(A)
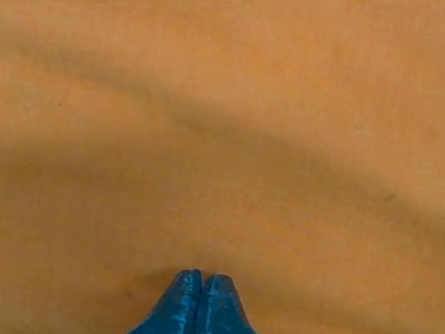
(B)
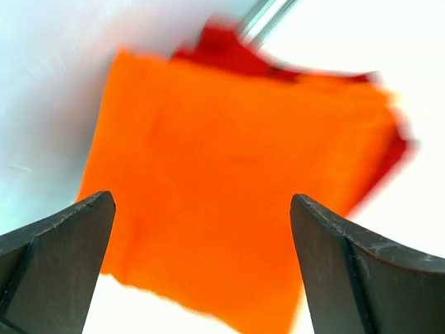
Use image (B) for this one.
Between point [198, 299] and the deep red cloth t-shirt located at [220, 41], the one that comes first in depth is point [198, 299].
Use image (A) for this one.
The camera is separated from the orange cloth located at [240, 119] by 16.2 cm.
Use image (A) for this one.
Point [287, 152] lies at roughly 16.2 cm from the camera.
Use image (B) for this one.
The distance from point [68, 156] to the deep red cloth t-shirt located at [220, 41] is 18.5 cm.
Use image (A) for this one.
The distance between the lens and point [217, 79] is 16.2 cm.
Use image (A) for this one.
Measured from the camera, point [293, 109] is 16.3 cm away.
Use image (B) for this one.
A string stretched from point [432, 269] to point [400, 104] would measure 25.8 cm.
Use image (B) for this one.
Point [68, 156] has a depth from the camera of 30.1 cm.
